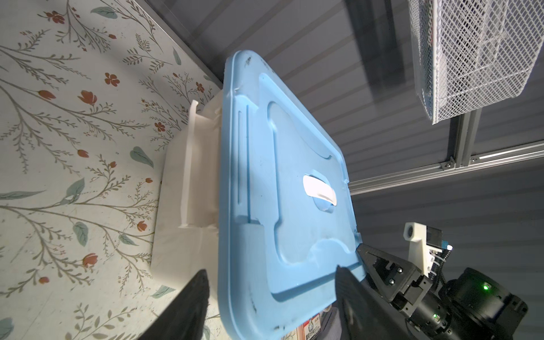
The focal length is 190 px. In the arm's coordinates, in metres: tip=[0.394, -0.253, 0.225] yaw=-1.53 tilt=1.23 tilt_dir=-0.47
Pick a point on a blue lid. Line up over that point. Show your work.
Blue lid: at (288, 233)
Spot straight below the gripper: (107, 282)
Gap right in the image ≈ 0.072 m
Gap up in the image ≈ 0.036 m
Image right, in the arm's axes = (cos(yaw), sin(yaw)) = (cos(-1.53), sin(-1.53)) = (0.041, -0.999)
Image up, in the arm's axes = (-sin(yaw), cos(yaw)) = (0.999, 0.041)
Move = gap right × image right + gap up × image up = 0.072 × (0.041, -0.999) + 0.036 × (0.999, 0.041) = (0.039, -0.070) m
Goal = tip + move = (0.394, -0.253) + (0.039, -0.070) = (0.433, -0.323) m
Distance to move = √(0.039² + (-0.070)²) = 0.080 m
Lined up already (within 0.02 m)? 0.080 ≥ 0.02, so no
